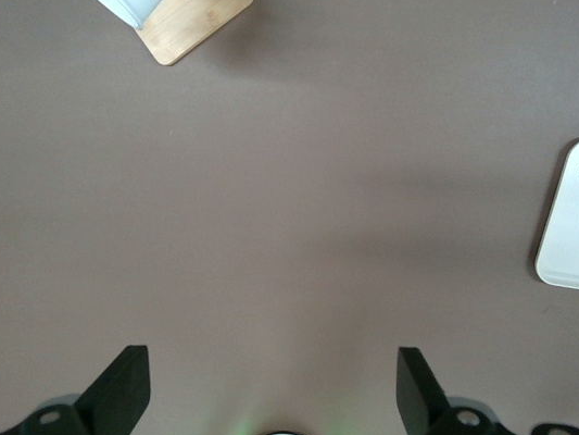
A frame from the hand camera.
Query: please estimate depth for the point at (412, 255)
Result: approx. 63.2cm
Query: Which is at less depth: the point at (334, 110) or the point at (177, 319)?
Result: the point at (334, 110)
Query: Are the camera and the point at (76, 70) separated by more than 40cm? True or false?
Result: true
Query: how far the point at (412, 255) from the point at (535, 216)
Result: approx. 18.7cm
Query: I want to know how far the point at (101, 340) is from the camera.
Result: approx. 69.8cm
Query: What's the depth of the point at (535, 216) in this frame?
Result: approx. 60.7cm
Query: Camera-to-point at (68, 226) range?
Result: approx. 65.3cm
